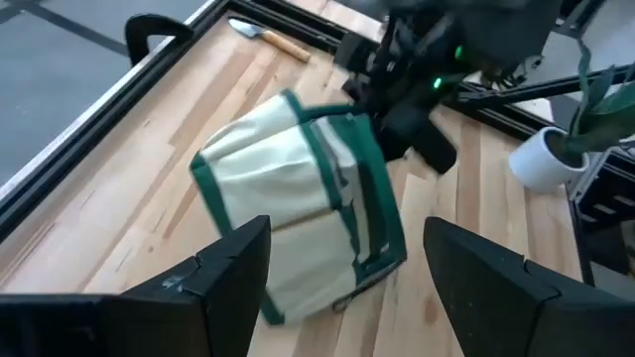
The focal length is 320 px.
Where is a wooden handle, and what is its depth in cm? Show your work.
Location: (272, 38)
Edges: (263, 32), (308, 58)
Apparent size = sqrt((308 - 263)^2 + (58 - 32)^2) = 52 px
Actual size: about 9.6 cm
Distance = focal length * actual size / apparent size = 320 * 9.6 / 52 = 59.1 cm
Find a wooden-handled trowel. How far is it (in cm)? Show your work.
Location: (245, 28)
Edges: (229, 20), (308, 56)
Apparent size = sqrt((308 - 229)^2 + (56 - 20)^2) = 87 px
Actual size: about 16.4 cm
Distance = focal length * actual size / apparent size = 320 * 16.4 / 87 = 60.3 cm
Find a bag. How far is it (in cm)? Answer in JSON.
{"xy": [290, 165], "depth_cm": 23.6}
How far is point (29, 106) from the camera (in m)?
1.314
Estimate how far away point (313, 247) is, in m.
0.266
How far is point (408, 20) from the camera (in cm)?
27.2
